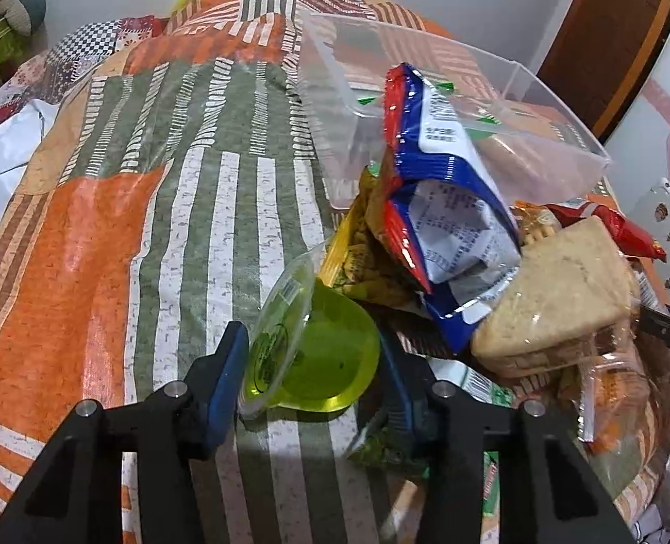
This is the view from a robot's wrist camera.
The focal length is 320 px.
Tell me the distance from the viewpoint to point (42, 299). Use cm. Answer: Around 13.3 cm.
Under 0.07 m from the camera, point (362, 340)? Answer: No.
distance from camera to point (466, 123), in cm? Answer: Around 13.7 cm.
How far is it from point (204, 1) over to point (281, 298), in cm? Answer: Around 72.3 cm.
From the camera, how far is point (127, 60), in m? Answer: Around 0.208 m.
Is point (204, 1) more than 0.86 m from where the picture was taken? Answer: No.
